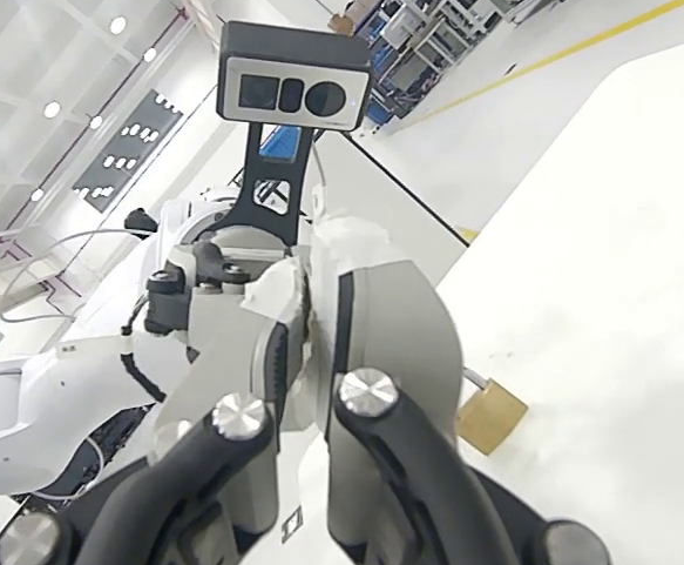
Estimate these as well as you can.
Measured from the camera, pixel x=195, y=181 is 20.8 feet away.
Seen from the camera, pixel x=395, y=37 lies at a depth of 19.3 feet.
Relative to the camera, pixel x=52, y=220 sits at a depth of 22.0 feet.
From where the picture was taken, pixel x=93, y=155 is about 21.2 feet away.
